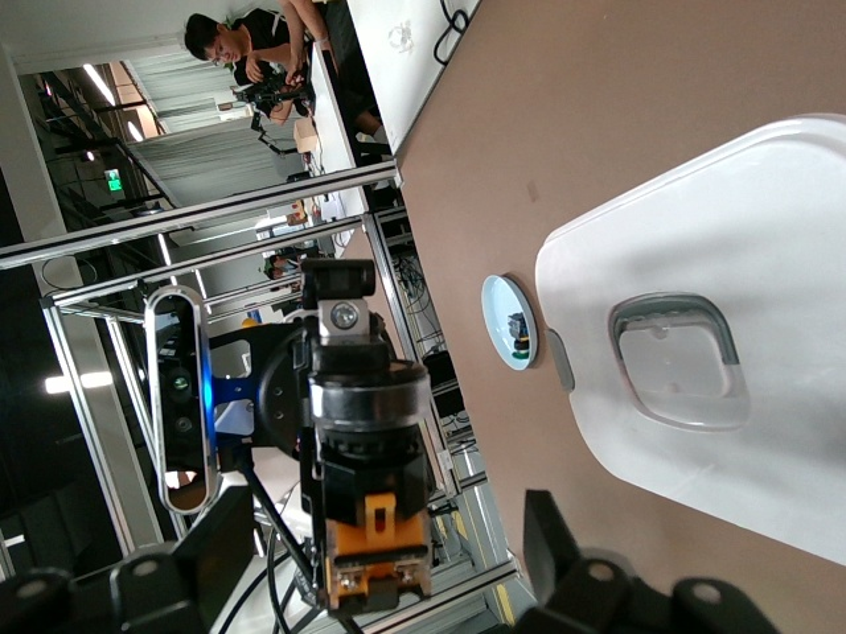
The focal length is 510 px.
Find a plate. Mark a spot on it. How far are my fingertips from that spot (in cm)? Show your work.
Where the fingertips would meet: at (392, 505), depth: about 16.4 cm
Plate: at (509, 320), depth: about 94.4 cm
Forward = object depth - fingertip depth = 94.4 - 16.4 = 78.0 cm
Right of the fingertips: about 16.4 cm
Down from the fingertips: about -5.7 cm
Total distance = sqrt(forward^2 + right^2 + down^2) = sqrt(78.0^2 + 16.4^2 + (-5.7)^2) = 79.9 cm
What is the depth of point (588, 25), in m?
0.557
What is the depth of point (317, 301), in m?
0.185
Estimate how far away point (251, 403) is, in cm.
31.0
